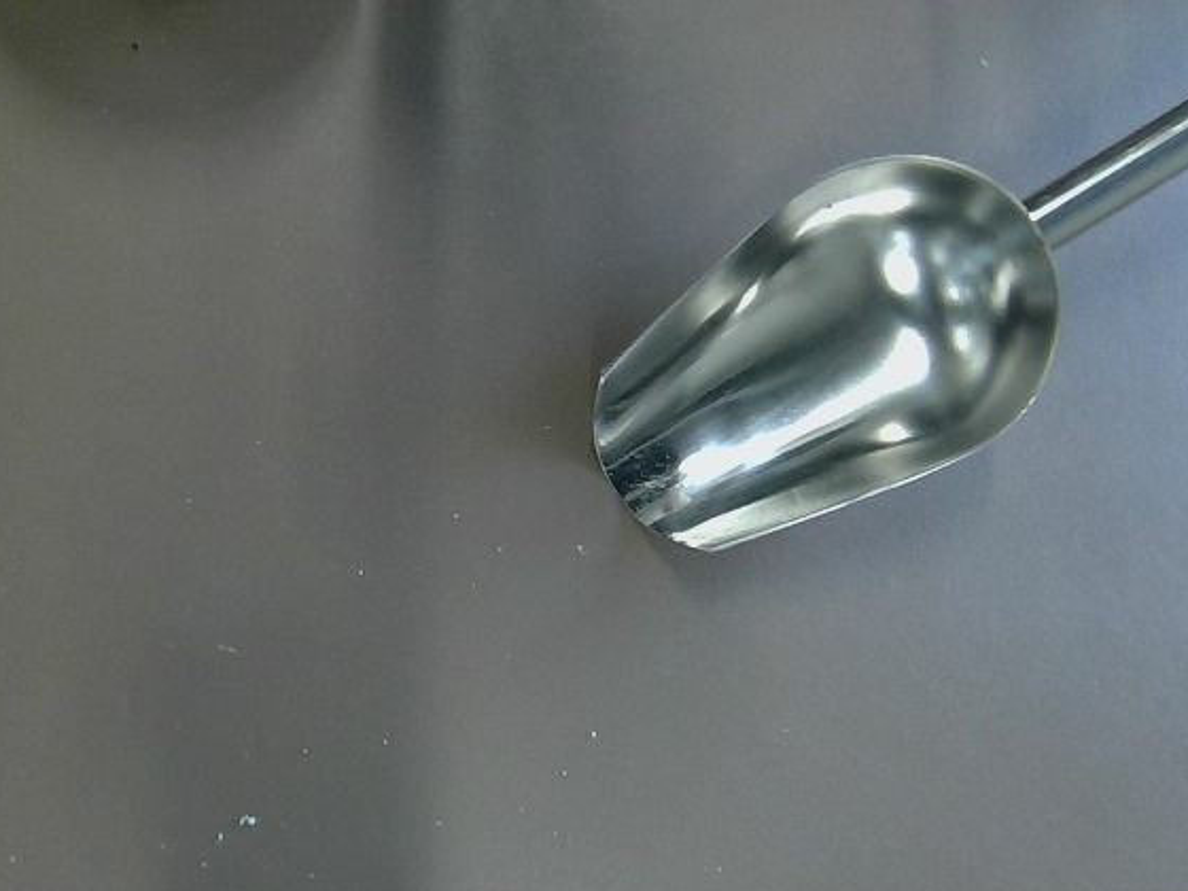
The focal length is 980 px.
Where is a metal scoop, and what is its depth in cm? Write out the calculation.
Position in the image: (828, 351)
Endpoints: (828, 177), (998, 433)
Size in pixels = √((998 - 828)² + (433 - 177)²) = 307 px
Real size ≈ 9.6 cm
Distance from the camera = focal length · real size / size in pixels = 980 · 9.6 / 307 = 30.6 cm
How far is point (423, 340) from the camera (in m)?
0.34
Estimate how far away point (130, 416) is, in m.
0.33
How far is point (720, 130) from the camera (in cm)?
34.5
